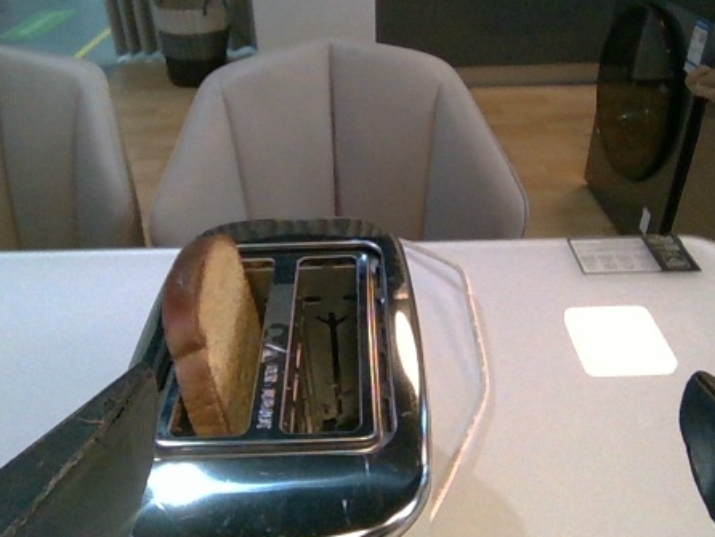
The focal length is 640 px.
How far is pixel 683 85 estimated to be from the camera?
1599 mm

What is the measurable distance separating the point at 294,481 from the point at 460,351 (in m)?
0.354

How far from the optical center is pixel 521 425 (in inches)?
20.81

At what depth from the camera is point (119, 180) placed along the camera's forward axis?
34.09 inches

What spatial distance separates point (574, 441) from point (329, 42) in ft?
2.073

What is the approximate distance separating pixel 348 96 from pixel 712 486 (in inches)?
33.14

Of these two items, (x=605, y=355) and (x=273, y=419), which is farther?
(x=605, y=355)

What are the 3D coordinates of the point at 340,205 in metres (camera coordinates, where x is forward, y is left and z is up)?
(0.929, 0.024, 0.091)

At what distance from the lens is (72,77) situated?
89.0 centimetres

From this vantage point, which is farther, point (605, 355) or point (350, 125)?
point (350, 125)

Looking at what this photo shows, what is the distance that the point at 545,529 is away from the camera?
0.455m

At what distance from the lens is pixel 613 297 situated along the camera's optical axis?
667mm

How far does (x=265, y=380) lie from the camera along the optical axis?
1.037ft

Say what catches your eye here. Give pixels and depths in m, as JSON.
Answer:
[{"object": "washing machine", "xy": [704, 50], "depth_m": 1.512}, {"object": "small card", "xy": [634, 255], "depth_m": 0.721}, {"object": "bread", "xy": [212, 334], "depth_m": 0.313}]

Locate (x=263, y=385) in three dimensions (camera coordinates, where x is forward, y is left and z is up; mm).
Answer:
(313, 46, -57)

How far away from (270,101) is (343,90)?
4.08 inches

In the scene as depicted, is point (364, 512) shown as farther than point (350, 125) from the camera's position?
No

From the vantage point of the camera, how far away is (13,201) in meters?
0.978
